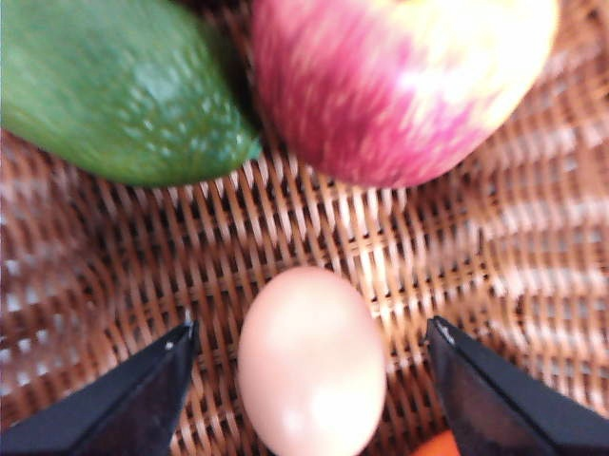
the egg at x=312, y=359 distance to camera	111 mm
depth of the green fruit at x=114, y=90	96 mm
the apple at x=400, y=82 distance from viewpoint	83 mm
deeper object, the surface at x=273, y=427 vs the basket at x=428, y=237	The basket at x=428, y=237
